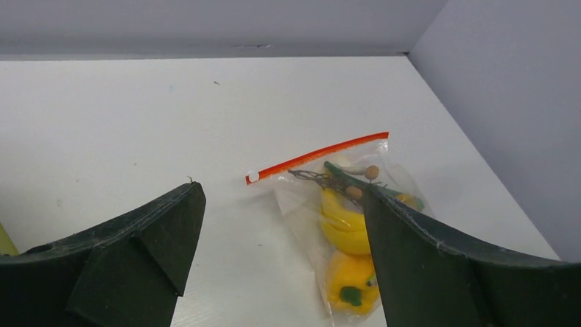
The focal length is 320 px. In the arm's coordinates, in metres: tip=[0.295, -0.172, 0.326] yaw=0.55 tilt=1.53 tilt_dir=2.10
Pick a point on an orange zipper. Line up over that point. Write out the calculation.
Orange zipper: pixel (297, 161)
Going straight down, the gripper lands at: (208, 313)
Offset right in the picture ≈ 0.089 m
Offset up in the picture ≈ 0.194 m
Picture right, in the arm's axes = (cos(yaw), sin(yaw)) = (cos(0.55), sin(0.55)) = (0.853, 0.523)
Picture up, in the arm's axes = (-sin(yaw), cos(yaw)) = (-0.523, 0.853)
Move = offset right * picture right + offset up * picture up = 0.089 * (0.853, 0.523) + 0.194 * (-0.523, 0.853) = (-0.026, 0.212) m
Goal = tip + move = (0.295, -0.172) + (-0.026, 0.212) = (0.269, 0.040) m
Length of the move = sqrt((-0.026)^2 + 0.212^2) = 0.214 m
Already lined up (within 0.02 m)? 0.214 >= 0.02, so no
